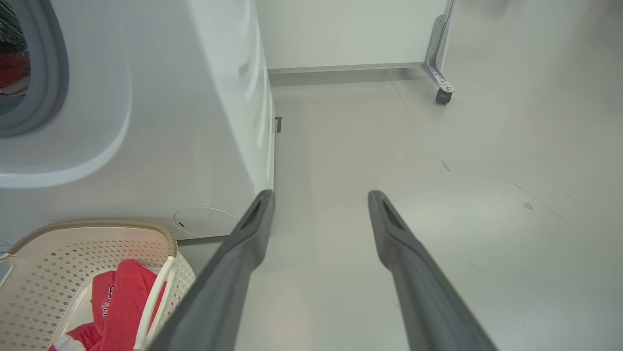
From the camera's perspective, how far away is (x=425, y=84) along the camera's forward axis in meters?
0.854

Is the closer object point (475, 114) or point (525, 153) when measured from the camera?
point (525, 153)

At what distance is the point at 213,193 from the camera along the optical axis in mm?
349

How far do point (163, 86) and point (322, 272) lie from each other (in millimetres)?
365

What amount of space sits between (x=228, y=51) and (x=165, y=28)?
8.8cm

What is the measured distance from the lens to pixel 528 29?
122.0 cm

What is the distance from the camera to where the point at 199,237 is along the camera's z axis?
43.8 cm

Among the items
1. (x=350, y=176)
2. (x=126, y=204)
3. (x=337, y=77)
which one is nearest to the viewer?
(x=126, y=204)

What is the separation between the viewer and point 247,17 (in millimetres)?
403

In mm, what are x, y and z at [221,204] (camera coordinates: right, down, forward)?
(-137, 48, 370)

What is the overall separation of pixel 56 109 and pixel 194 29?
19.2 cm

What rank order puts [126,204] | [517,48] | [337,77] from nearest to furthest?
[126,204]
[337,77]
[517,48]

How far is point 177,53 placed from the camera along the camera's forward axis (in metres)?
0.202

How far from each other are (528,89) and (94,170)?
120.8cm

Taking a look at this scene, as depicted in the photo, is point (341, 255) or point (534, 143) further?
point (534, 143)

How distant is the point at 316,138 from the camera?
66.9cm

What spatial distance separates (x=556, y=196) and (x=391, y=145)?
38.7 centimetres

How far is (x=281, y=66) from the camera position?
79.9cm

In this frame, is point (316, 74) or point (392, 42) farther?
point (316, 74)

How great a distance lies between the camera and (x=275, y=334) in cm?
36.1

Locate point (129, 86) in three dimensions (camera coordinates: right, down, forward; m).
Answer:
(-0.171, -0.082, 0.222)

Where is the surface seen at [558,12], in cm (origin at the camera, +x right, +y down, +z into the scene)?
(161.4, -103.8, 143.8)

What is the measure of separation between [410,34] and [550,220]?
2.044 feet
